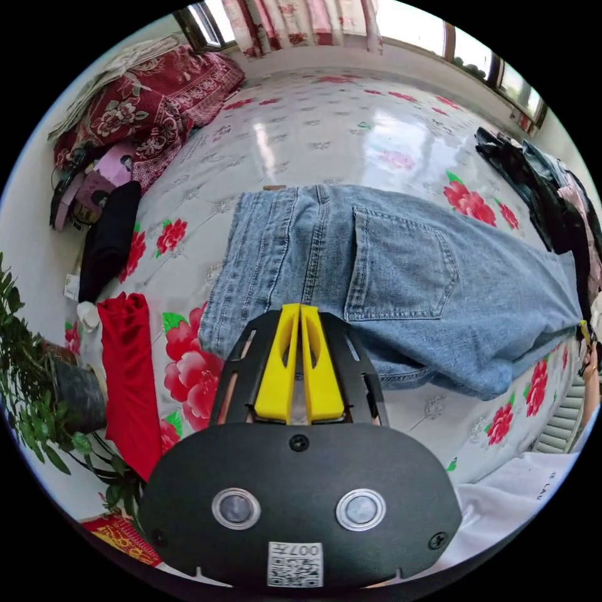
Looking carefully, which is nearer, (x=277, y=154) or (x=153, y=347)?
(x=153, y=347)

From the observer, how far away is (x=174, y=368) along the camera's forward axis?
20.1 centimetres

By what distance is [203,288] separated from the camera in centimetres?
21.8

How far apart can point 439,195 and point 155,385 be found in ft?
1.845

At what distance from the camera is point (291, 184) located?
0.240 meters

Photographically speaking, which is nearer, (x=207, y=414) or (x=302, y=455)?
(x=302, y=455)

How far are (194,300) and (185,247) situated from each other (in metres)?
0.096

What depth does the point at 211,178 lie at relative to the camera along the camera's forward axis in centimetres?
27.0

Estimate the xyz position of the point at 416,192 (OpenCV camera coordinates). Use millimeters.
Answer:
(185, -183, 215)

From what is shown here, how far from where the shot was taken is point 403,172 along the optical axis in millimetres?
227

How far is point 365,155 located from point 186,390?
481 millimetres

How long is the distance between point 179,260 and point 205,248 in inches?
2.10

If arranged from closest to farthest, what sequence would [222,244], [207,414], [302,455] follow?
[302,455] → [207,414] → [222,244]

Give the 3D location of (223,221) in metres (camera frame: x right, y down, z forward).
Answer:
(-0.121, -0.128, 0.238)

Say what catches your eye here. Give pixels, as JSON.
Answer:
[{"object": "flowered bed", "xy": [327, 124]}]

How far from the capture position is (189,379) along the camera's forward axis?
0.643ft

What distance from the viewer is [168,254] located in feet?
0.793

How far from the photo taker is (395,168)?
0.230 m
